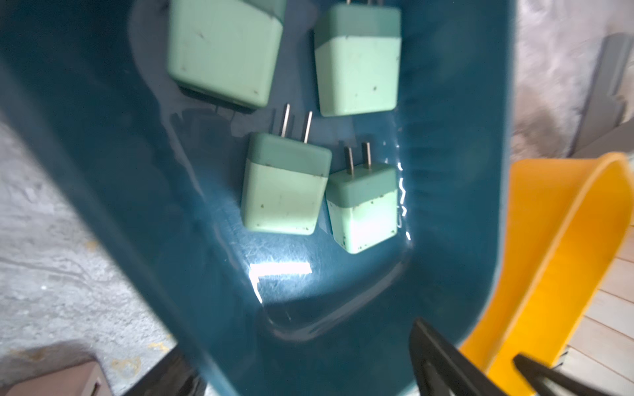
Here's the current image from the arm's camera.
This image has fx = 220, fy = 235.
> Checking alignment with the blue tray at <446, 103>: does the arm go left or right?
right
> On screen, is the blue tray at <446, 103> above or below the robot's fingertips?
above
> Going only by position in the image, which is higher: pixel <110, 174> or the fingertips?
pixel <110, 174>
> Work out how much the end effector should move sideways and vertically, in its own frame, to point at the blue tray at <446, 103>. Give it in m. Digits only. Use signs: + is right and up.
0.076, 0.078
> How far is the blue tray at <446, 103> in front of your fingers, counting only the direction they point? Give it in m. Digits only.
0.073
